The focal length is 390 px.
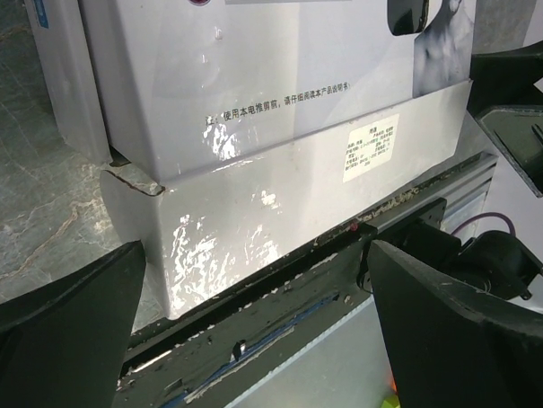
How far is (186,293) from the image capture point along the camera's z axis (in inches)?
6.27

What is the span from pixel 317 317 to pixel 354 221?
0.120m

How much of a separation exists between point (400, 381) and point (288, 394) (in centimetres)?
41.2

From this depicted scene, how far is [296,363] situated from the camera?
46.7 cm

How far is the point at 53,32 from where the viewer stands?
0.140 meters

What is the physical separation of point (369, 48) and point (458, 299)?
14.3 cm

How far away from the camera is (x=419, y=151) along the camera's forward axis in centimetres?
26.3

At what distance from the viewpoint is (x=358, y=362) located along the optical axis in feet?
2.014

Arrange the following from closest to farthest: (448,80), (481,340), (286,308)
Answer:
(481,340) → (448,80) → (286,308)

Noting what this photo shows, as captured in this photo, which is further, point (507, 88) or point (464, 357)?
point (507, 88)

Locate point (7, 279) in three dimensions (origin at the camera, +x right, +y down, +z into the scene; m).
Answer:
(-0.142, 0.040, 0.205)

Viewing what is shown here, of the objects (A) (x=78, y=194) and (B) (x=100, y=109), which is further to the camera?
(A) (x=78, y=194)

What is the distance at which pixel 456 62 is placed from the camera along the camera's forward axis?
0.260 meters

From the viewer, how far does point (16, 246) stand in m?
0.201

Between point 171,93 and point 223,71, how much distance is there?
22 millimetres

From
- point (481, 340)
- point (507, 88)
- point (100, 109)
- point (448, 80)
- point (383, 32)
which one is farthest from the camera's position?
point (507, 88)

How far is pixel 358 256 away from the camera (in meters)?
0.471

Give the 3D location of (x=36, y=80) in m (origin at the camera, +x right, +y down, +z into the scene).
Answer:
(-0.111, -0.058, 0.179)

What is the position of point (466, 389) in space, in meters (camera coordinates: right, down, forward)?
(0.040, 0.038, 0.081)

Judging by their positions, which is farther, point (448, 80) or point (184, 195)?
point (448, 80)

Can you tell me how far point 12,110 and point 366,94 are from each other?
0.173 meters

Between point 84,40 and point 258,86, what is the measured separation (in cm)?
6.3

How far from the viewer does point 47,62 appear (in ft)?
0.545
